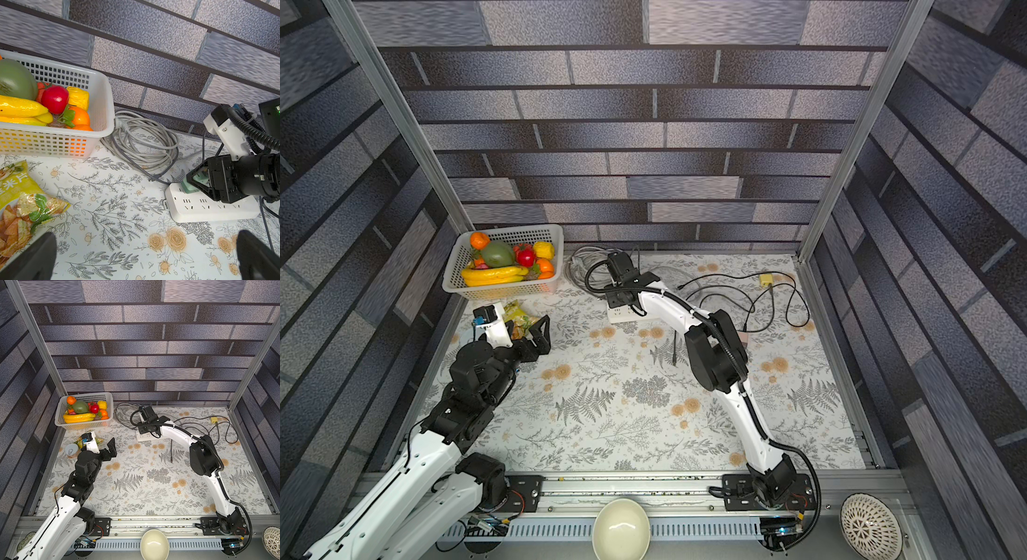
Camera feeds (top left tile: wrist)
**Question:** Based on this wrist cam shot, is the yellow snack bag located at <3, 212> left of where the TCP is now? True or false?
**Answer:** True.

**Question:** Side offset from my fingertips to the white power strip located at <211, 208>? Tell me briefly.
**Answer:** Best guess: 14.4cm to the right.

**Question:** How far must I push the gripper forward so the fingertips line up with the white power strip located at <211, 208>? Tell me briefly.
**Answer:** The white power strip located at <211, 208> is 22.2cm ahead.

**Question:** How deep is the yellow snack bag located at <3, 212> relative to the fingertips, in the gripper's pointing direction? Tell me briefly.
**Answer:** 12.0cm from the fingertips.

